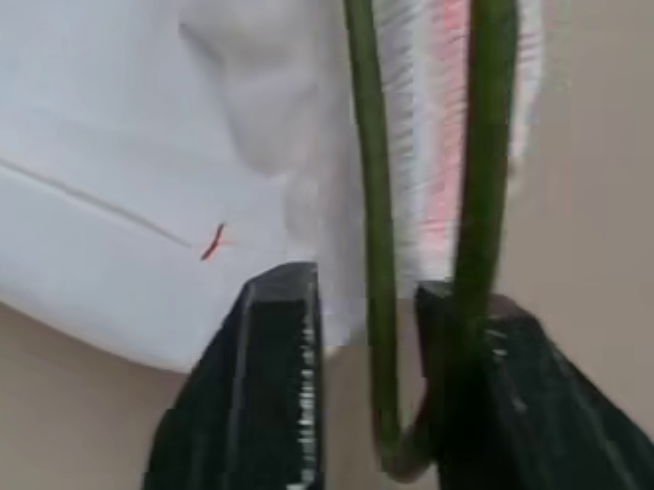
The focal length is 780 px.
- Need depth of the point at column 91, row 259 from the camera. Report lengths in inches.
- around 7.0 in
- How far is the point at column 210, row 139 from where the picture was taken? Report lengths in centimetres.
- around 19.9 cm
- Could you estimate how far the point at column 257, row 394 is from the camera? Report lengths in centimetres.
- around 6.8 cm
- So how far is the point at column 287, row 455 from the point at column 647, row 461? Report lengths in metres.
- around 0.031 m
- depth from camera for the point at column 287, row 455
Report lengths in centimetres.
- around 6.2 cm
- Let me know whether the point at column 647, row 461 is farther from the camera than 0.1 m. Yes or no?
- no
